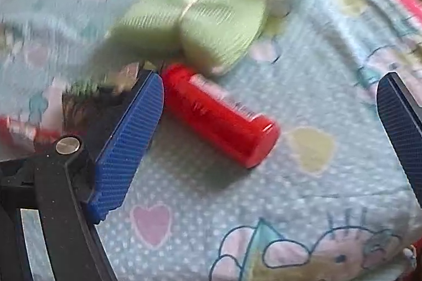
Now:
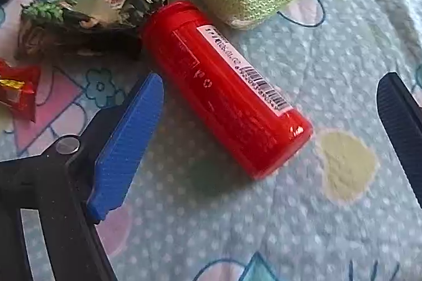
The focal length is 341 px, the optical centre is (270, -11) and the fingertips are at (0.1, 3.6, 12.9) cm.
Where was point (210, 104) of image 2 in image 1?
[208, 126]
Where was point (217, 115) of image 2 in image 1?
[214, 131]
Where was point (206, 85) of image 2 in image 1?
[201, 114]
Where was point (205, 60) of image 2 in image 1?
[197, 98]
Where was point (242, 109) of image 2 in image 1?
[228, 122]
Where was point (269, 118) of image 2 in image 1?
[246, 124]
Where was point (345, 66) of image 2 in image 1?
[300, 83]
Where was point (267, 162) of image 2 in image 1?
[251, 153]
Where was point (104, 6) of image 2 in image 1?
[125, 77]
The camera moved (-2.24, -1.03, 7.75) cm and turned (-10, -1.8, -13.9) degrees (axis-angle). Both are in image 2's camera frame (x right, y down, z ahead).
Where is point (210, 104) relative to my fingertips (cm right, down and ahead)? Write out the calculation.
Same point in image 1: (208, 126)
Lens distortion: too large to triangulate
Estimated depth ≈ 13.4 cm
Right of the camera ≈ -2.5 cm
Down from the camera ≈ 4.8 cm
From the fingertips = (right, down, depth) - fingertips = (-2.5, 4.8, 13.4) - (0.1, 3.6, 12.9) = (-2.6, 1.2, 0.5) cm
Between the fingers? maybe
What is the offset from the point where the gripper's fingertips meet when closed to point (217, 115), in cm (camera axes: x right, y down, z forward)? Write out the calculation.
Same point in image 1: (214, 131)
Lens distortion: too large to triangulate
Estimated depth ≈ 13.2 cm
Right of the camera ≈ -2.2 cm
Down from the camera ≈ 5.2 cm
From the fingertips = (right, down, depth) - fingertips = (-2.2, 5.2, 13.2) - (0.1, 3.6, 12.9) = (-2.3, 1.6, 0.3) cm
Between the fingers? maybe
